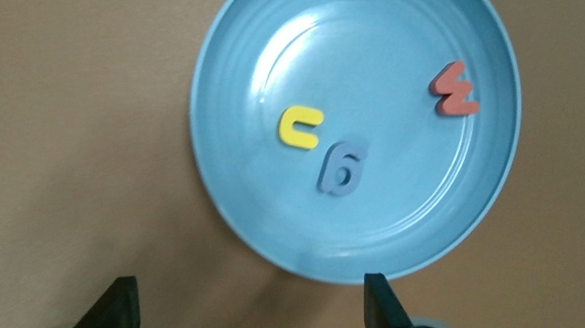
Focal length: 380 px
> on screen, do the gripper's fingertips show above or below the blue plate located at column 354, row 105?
Below.
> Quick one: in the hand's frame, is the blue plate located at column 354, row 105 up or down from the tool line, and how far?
0.073 m up.
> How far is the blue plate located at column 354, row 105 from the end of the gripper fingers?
Approximately 0.124 m.
